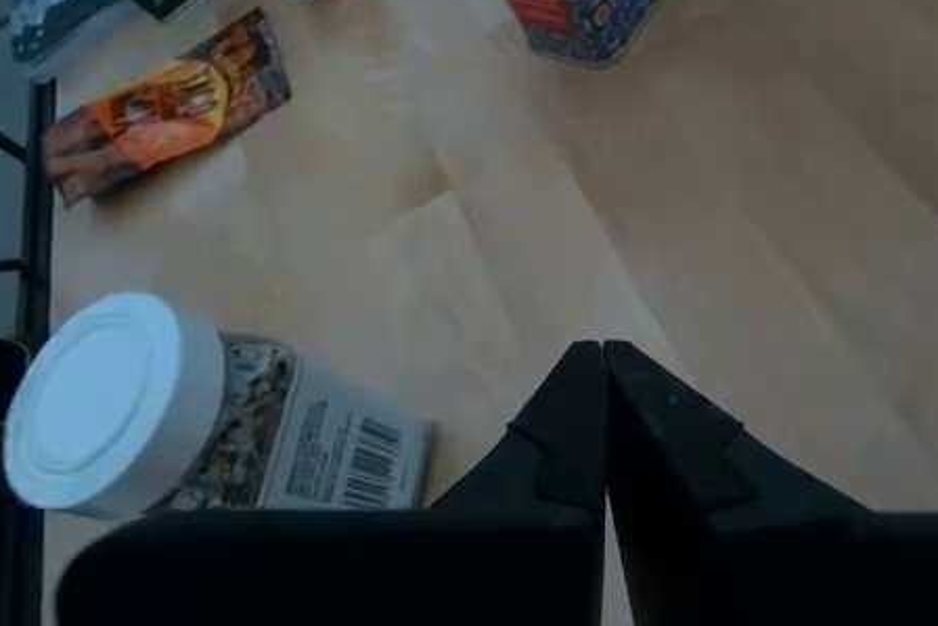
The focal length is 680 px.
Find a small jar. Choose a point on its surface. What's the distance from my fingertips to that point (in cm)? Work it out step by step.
Where the fingertips would meet: pixel (602, 367), depth ≈ 10.9 cm
Small jar: pixel (176, 415), depth ≈ 12.9 cm
Ahead = object depth − fingertip depth = 12.9 − 10.9 = 2.0 cm
Right of the fingertips ≈ -7.9 cm
Down from the fingertips ≈ 1.3 cm
Total distance = √(ahead² + right² + down²) = √(2.0² + (-7.9)² + 1.3²) = 8.3 cm
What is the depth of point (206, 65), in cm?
36.1
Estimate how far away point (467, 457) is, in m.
0.219
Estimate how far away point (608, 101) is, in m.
0.264
